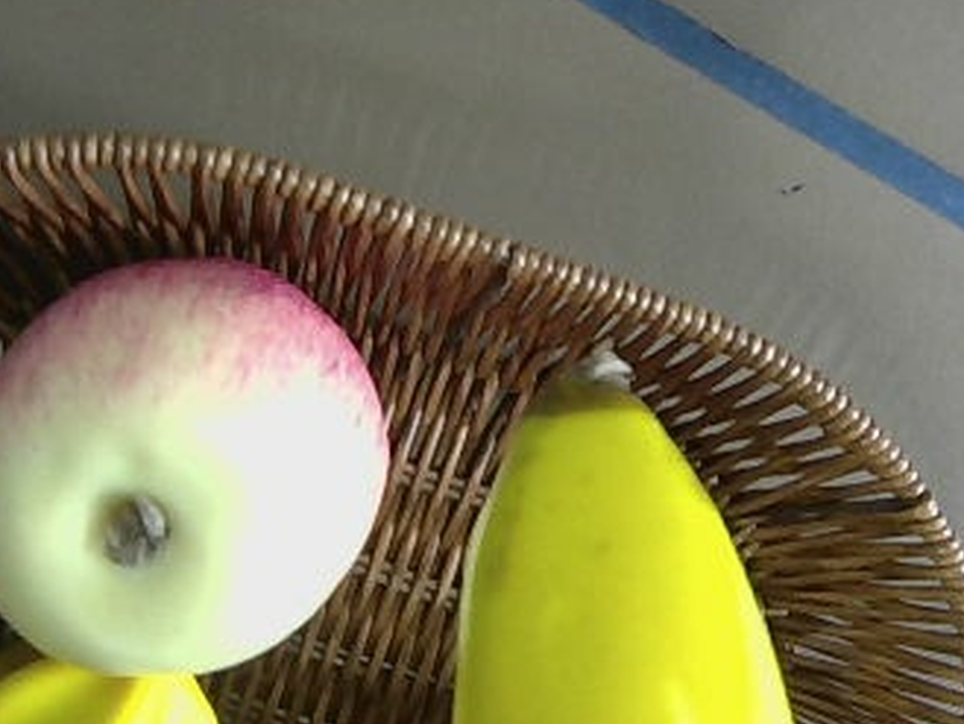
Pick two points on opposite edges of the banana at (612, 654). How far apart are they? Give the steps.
True size ≈ 3.4 cm
Edge pixels: (457, 663), (770, 646)
Size in the image = √((770 − 457)² + (663 − 646)²) = 313 px
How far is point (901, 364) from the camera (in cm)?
33.6
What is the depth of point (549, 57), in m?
0.314
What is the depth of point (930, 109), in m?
0.325
